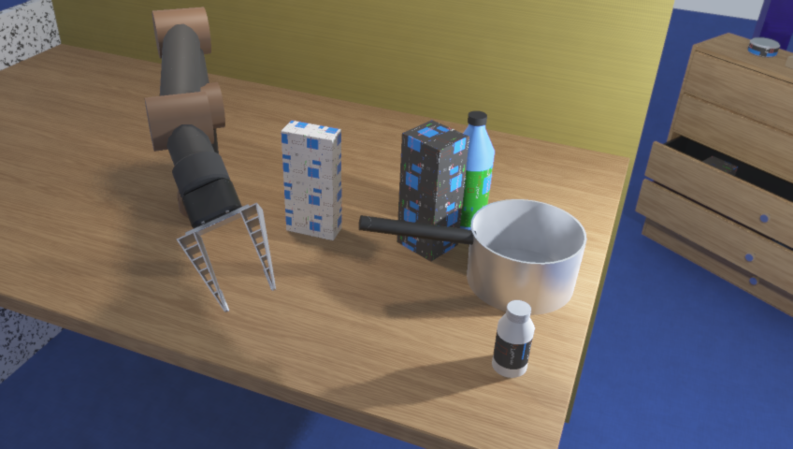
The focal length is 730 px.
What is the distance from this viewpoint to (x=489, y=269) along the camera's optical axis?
3.469 feet

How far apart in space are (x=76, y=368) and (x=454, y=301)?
54.03 inches

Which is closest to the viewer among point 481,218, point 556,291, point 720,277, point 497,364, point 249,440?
point 497,364

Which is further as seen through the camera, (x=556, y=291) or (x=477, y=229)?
(x=477, y=229)

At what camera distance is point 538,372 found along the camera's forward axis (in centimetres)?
97.6

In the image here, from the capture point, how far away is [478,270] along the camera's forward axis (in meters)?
1.081

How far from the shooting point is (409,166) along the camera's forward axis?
1120mm

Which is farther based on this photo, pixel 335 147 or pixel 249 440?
pixel 249 440

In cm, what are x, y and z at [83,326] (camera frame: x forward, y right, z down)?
(103.3, -44.0, 14.4)

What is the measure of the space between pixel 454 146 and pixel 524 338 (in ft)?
1.019

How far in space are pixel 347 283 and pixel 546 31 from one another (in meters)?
0.664

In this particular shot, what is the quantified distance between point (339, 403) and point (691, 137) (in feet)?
6.155

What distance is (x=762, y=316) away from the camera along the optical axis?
2.323 meters

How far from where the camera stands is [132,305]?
1057mm

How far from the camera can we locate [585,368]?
6.895 ft

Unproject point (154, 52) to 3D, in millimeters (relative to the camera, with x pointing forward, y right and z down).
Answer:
(1794, -590, -419)

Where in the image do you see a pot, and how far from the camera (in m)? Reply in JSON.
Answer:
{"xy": [513, 239], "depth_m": 1.196}

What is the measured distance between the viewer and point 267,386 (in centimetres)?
95.1
